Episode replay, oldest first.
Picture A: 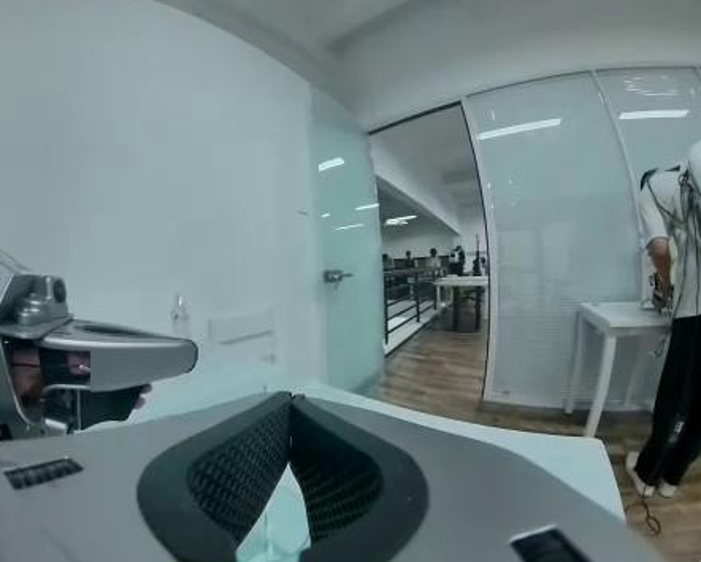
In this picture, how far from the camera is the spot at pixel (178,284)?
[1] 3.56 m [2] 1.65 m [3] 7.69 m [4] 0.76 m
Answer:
4
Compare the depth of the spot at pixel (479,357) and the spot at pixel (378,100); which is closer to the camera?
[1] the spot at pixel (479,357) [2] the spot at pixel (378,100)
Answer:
2
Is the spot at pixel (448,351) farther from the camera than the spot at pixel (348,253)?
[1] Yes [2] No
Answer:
1
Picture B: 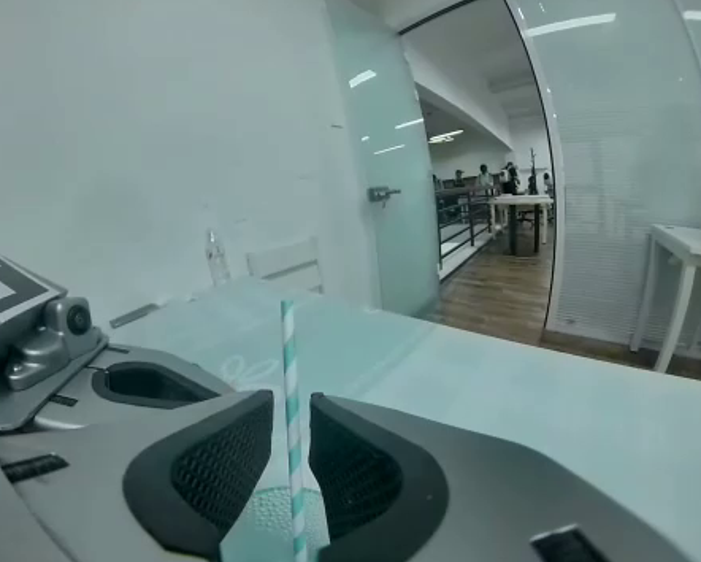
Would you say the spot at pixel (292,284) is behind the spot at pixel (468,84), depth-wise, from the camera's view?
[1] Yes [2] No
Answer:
2
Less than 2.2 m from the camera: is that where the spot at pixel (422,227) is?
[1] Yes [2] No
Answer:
1
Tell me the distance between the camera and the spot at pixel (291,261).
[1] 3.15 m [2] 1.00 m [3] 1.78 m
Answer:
2
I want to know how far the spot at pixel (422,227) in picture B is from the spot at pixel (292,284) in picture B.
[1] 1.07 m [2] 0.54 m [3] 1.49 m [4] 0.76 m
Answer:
1
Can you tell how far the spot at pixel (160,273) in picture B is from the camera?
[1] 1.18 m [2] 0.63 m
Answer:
2
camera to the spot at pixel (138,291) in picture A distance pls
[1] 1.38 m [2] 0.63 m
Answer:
2
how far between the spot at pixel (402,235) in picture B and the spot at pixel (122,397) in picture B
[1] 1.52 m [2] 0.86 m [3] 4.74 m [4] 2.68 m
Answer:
1
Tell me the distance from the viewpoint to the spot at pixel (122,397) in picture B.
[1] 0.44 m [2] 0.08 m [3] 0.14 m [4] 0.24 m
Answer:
2
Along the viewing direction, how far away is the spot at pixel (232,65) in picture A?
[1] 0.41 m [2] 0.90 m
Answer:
2
